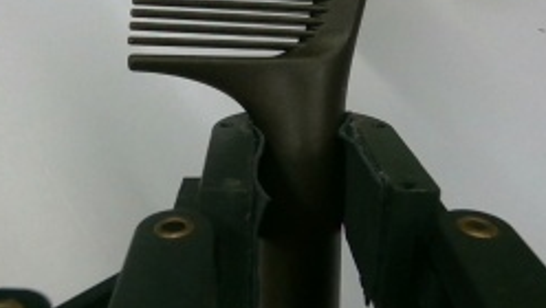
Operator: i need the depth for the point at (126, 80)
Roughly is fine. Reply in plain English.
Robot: Measured from the camera, the point at (126, 80) is 22 centimetres away.
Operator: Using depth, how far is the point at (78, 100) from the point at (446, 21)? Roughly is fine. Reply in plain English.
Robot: The distance separating the point at (78, 100) and the point at (446, 21) is roughly 18 centimetres.
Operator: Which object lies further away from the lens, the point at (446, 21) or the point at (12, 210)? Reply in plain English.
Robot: As for the point at (446, 21) and the point at (12, 210), the farther away is the point at (446, 21).
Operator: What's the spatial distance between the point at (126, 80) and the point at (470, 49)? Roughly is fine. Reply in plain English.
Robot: The actual distance between the point at (126, 80) and the point at (470, 49) is close to 16 centimetres.
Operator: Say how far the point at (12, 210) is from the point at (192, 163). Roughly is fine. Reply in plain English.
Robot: The direct distance between the point at (12, 210) and the point at (192, 163) works out to 8 centimetres.
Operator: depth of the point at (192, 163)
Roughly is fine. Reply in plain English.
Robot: The point at (192, 163) appears at a camera distance of 20 centimetres.
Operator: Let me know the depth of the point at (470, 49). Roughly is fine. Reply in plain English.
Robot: The range from the camera to the point at (470, 49) is 23 centimetres.
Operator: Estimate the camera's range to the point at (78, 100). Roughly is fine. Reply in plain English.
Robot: The point at (78, 100) is at a depth of 21 centimetres.
